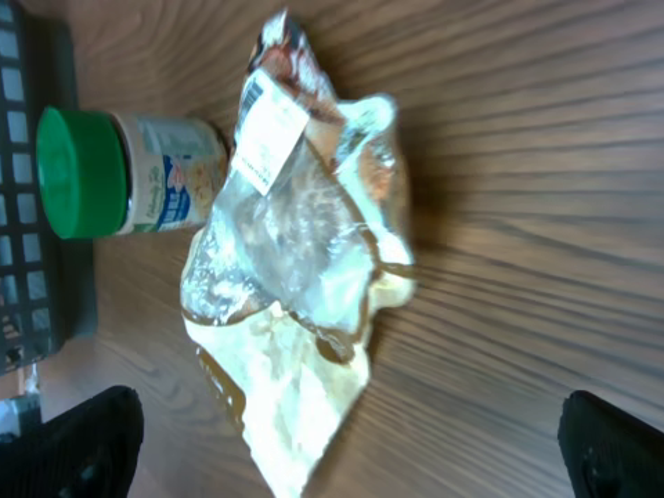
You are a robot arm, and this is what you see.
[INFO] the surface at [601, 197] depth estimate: 5.2 in
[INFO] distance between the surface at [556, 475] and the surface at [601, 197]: 3.9 in
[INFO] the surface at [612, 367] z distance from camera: 5.4 in
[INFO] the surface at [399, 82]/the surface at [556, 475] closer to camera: the surface at [556, 475]
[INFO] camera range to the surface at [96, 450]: 3.2 in
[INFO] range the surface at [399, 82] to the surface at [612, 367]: 5.1 in
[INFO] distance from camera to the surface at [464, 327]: 6.8 in
